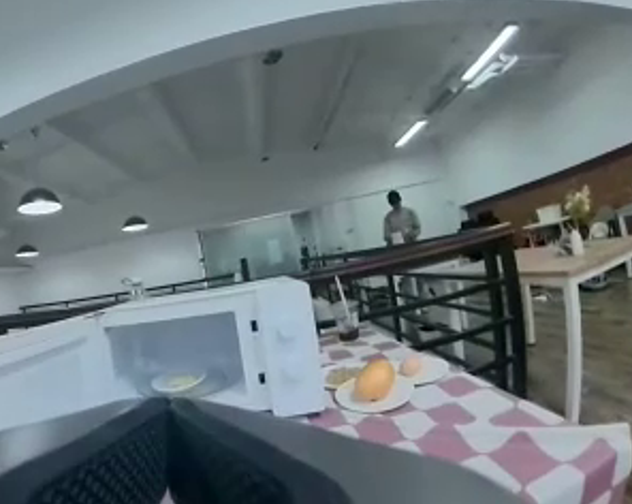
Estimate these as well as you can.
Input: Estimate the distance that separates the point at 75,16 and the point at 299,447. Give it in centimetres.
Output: 213
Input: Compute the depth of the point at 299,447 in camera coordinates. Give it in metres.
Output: 0.08
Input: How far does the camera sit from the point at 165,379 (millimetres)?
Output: 648
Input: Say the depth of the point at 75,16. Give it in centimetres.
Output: 116
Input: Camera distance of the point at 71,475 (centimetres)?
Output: 5
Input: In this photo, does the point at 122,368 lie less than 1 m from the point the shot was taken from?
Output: yes
